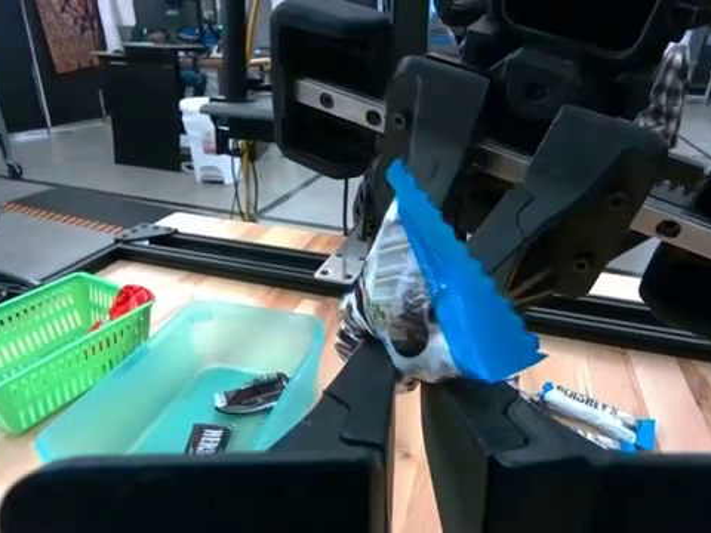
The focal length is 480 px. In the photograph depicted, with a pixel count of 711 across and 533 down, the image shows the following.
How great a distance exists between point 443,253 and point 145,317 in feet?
1.366

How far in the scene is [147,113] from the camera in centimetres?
378.8

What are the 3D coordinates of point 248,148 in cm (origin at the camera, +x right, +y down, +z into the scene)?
(-22.7, -24.9, 102.1)

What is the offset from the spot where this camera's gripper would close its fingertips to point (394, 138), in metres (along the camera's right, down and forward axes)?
(0.000, -0.060, 0.040)

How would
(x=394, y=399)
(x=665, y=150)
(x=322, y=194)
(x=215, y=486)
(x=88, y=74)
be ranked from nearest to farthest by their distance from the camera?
(x=215, y=486), (x=394, y=399), (x=665, y=150), (x=322, y=194), (x=88, y=74)

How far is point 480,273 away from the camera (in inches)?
3.13

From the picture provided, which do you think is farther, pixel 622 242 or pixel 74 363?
pixel 74 363

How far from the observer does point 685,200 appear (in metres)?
0.138

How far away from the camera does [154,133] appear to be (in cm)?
384.5

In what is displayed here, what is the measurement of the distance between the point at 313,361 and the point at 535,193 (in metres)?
0.279

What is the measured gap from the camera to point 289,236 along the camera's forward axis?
0.707 metres

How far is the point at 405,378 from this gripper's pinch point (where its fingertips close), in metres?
0.024

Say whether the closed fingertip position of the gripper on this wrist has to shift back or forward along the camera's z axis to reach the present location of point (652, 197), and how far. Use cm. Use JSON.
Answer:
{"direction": "forward", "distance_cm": 3.0}

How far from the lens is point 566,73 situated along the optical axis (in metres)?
0.139

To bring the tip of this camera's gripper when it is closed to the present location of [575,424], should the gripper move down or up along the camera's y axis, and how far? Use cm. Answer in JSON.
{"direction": "down", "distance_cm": 10.7}

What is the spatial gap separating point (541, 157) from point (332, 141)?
0.304 feet

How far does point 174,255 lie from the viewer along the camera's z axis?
61.5 cm

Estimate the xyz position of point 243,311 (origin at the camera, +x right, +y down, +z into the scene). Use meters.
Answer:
(-0.097, 0.039, 0.417)

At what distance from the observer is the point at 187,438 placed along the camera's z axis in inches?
14.32

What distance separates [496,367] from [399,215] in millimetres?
31

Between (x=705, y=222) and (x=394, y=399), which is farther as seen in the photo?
(x=705, y=222)

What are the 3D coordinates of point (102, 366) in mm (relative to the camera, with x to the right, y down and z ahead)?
(-218, 86, 415)

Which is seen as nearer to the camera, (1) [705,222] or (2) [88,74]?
(1) [705,222]

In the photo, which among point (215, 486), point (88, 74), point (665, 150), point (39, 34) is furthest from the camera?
point (88, 74)

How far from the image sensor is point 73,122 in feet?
16.089

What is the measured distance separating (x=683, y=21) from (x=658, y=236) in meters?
0.059

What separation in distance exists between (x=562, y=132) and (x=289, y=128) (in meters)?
0.104
